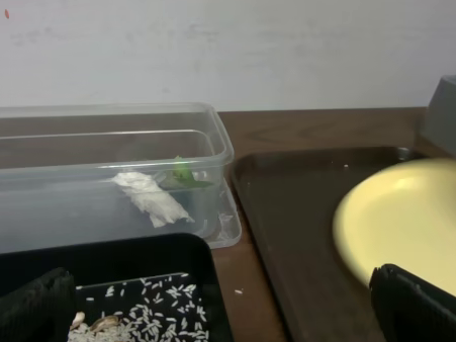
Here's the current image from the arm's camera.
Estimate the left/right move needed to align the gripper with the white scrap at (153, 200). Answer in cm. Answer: The off-center distance of the white scrap at (153, 200) from the gripper centerline is 6.1 centimeters left.
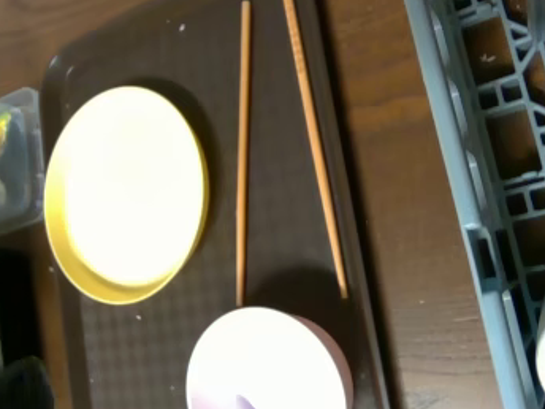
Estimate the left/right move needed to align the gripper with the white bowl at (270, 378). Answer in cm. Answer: The off-center distance of the white bowl at (270, 378) from the gripper centerline is 2.0 centimeters left.
